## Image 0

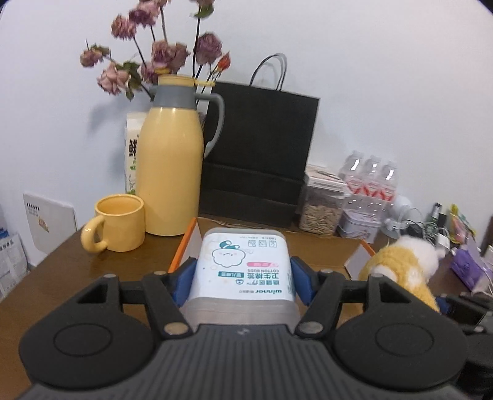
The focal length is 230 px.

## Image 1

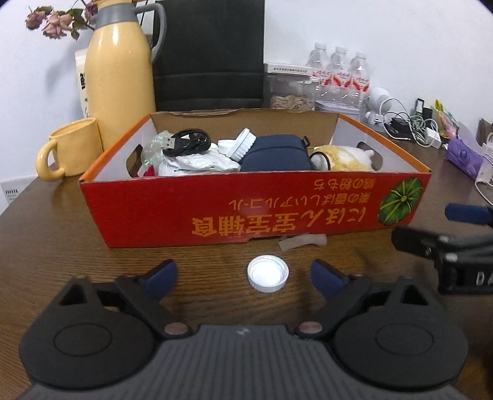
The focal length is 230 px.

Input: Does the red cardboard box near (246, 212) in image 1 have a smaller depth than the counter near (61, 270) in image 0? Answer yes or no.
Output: yes
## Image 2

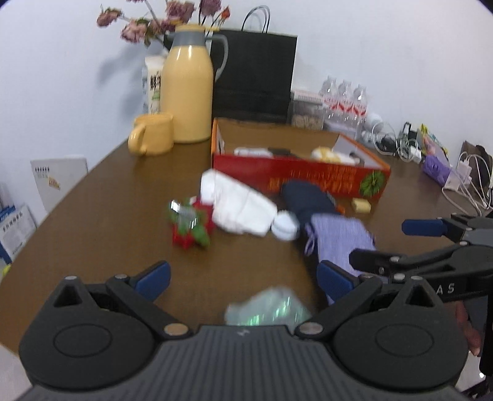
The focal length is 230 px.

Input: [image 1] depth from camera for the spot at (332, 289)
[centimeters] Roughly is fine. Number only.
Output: 11
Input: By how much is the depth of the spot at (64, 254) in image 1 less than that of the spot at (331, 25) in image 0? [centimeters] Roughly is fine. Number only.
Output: 31
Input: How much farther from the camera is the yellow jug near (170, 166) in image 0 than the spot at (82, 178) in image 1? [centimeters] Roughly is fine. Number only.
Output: 26
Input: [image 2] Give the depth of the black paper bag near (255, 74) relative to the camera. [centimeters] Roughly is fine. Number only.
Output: 61
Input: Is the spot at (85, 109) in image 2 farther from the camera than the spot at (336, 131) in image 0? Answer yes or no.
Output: yes
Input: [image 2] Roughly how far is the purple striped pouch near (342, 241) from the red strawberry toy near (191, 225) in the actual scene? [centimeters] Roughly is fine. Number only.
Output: 17
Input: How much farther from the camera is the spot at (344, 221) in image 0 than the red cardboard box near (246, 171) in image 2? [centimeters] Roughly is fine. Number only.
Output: 23
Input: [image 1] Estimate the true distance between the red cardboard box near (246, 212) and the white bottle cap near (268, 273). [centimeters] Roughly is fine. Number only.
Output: 5
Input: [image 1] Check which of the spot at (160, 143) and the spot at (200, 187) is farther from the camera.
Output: spot at (160, 143)
